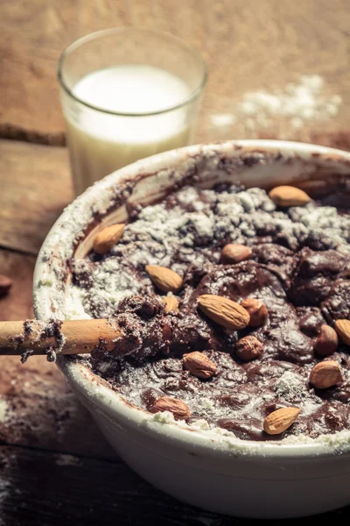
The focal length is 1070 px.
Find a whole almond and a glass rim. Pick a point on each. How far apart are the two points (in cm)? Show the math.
Whole almond: pixel (224, 311), depth ≈ 43.1 cm
Glass rim: pixel (139, 30), depth ≈ 56.4 cm
Gap across the image ≈ 14.7 cm
Depth gap = 56.4 − 43.1 = 13.3 cm
Straight-line distance = √(gap across the image² + depth gap²) = √(14.7² + 13.3²) = 19.8 cm
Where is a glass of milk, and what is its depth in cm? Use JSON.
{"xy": [128, 99], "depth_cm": 55.4}
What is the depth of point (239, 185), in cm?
48.4
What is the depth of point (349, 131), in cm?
59.9
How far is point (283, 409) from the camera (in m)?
0.404
